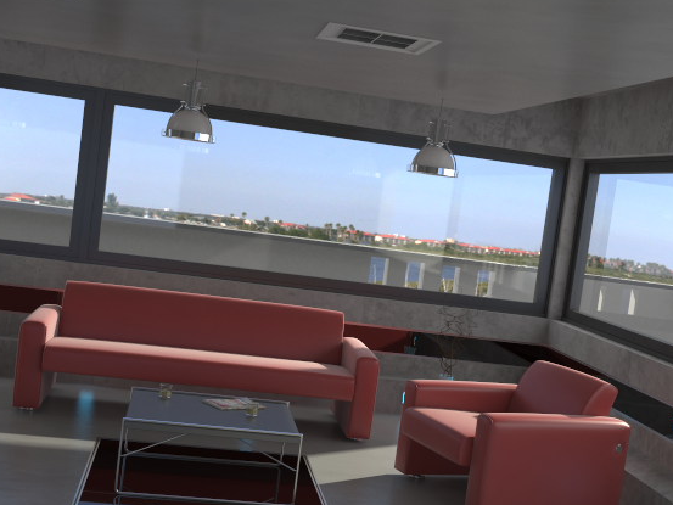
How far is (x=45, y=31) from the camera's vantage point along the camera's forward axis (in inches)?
289

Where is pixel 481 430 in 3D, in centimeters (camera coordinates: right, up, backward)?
(86, -105, -629)

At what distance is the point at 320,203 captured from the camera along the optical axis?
971 cm

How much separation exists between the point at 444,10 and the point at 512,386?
360cm

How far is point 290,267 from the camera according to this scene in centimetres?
972

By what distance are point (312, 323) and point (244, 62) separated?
7.57 feet

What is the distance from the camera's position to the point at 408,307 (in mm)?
9724

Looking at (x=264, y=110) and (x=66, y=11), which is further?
(x=264, y=110)

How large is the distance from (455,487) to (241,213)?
3.54 meters

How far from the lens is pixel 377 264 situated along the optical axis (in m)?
9.81

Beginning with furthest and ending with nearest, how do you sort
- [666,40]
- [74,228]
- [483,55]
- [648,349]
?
[74,228] > [648,349] > [483,55] > [666,40]

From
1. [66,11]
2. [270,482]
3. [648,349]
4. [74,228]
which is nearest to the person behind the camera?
[66,11]

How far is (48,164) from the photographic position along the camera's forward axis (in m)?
9.39

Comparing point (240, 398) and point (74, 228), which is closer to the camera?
point (240, 398)

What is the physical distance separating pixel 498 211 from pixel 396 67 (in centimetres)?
358

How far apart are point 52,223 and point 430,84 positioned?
12.6ft

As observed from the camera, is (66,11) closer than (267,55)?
Yes

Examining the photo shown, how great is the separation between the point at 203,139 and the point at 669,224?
139 inches

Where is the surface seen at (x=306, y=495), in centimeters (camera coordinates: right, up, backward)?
(-18, -148, -651)

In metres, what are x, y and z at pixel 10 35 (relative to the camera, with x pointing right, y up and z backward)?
(-2.33, 1.54, -7.95)

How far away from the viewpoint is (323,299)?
9623 millimetres

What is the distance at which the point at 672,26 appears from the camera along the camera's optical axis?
4159 mm

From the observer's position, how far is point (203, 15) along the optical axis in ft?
18.5
